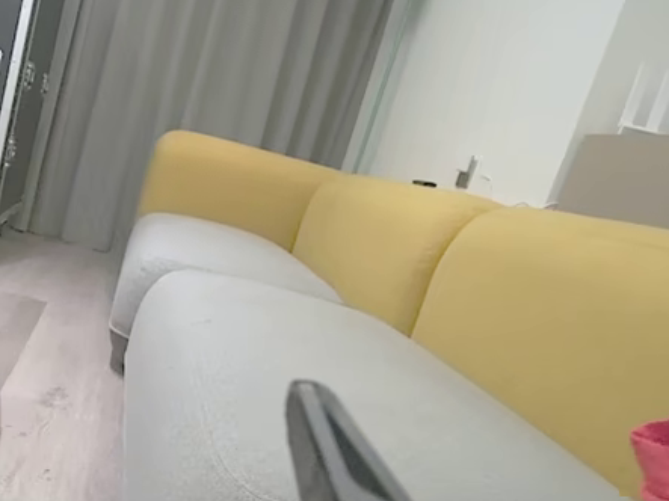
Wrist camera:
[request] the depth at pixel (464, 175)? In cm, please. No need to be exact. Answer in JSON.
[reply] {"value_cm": 253}
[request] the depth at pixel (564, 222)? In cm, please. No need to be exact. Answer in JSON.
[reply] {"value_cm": 148}
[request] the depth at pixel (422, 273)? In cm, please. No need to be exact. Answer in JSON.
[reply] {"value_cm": 182}
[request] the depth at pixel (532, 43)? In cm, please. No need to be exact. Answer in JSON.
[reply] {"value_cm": 239}
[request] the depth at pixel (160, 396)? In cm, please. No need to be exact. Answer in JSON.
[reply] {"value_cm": 94}
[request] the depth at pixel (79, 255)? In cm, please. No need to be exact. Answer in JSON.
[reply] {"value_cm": 314}
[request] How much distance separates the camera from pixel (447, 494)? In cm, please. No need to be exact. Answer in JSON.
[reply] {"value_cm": 72}
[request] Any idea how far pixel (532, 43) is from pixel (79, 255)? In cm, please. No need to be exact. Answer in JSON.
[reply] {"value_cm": 190}
